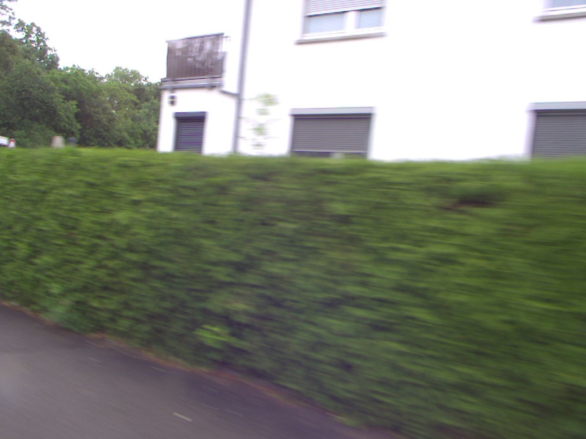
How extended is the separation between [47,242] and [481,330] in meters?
4.52

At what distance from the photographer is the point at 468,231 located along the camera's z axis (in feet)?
10.0

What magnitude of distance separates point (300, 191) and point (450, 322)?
1.41 metres

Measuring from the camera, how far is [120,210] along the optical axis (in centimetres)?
450

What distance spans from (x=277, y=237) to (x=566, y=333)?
198cm

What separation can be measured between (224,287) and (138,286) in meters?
1.06

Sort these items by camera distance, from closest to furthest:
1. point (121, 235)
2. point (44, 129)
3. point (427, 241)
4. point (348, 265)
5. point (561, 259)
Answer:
point (561, 259)
point (427, 241)
point (348, 265)
point (121, 235)
point (44, 129)

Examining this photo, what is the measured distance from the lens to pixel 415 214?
10.6 ft

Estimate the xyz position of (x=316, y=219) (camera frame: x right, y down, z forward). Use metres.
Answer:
(0.17, 0.00, 3.55)

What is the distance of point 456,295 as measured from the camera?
302cm

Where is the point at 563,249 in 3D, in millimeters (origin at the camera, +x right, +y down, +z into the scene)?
(1569, 169, 2787)

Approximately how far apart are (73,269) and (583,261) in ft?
15.0

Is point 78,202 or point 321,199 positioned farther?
point 78,202

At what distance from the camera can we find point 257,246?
374 cm

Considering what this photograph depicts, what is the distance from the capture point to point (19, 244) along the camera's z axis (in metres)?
5.26

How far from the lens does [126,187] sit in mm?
4501

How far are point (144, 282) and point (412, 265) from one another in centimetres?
255

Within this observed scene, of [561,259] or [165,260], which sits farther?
[165,260]

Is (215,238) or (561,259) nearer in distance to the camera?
(561,259)

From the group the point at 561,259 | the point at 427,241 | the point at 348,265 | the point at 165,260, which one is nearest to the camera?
the point at 561,259

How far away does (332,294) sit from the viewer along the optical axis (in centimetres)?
345

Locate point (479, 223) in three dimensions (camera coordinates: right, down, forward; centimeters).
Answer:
(119, 2, 304)

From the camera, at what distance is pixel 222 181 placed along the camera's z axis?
3.94 metres
